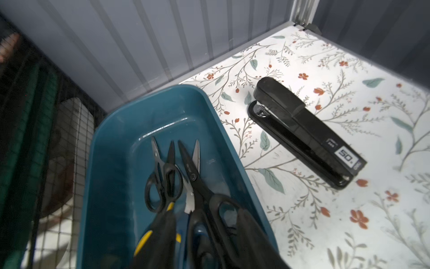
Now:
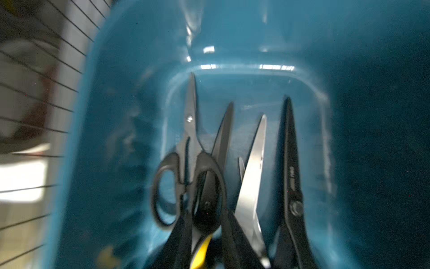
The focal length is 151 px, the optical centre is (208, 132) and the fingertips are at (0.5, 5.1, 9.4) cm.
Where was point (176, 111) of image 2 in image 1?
[136, 161]
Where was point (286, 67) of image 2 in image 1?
[183, 119]
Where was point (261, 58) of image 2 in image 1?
[170, 120]
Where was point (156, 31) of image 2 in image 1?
[120, 131]
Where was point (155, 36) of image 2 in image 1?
[120, 133]
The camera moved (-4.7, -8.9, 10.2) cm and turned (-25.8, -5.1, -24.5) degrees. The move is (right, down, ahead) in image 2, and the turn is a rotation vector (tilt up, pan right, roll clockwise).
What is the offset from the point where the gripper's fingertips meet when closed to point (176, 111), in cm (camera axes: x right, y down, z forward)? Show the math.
Match in image 1: (136, 161)
Lens distortion: small, but non-square pixels can throw off triangulation
Depth by eye ≈ 12.5 cm
Right of the camera = (x - centre x) × depth / focal length = (176 - 208) × 12.5 / 151 = -2.6 cm
Down from the camera = (y - centre y) × depth / focal length = (111 - 132) × 12.5 / 151 = -1.7 cm
From the fingertips = (right, down, depth) - fingertips = (-2.6, -1.7, 12.5) - (0.5, 5.1, 9.4) = (-3.1, -6.8, 3.1) cm
Is that point where the fingertips would close? no
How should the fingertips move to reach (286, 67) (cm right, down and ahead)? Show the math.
Match in image 1: (183, 119)
Lens distortion: small
Corrected for the turn = (183, 119) rotated by (25.8, 5.1, 24.5) degrees = (218, 37)
Shift in x = 218 - 286 = -68 px
Pixels from centre = 218 - 208 = 10 px
Depth = (focal length × move right - pixels from centre × move ahead) / shift = (151 × (-4.7) - 10 × 10.2) / (-68) = (-709.7 - 102) / (-68) = -811.7 / (-68) = 11.9 cm
Right of the camera ≈ 6.1 cm
Down from the camera ≈ -4.8 cm
From the fingertips = (right, down, depth) - fingertips = (6.1, -4.8, 11.9) - (0.5, 5.1, 9.4) = (5.6, -9.9, 2.5) cm
Is that point where the fingertips would close? no
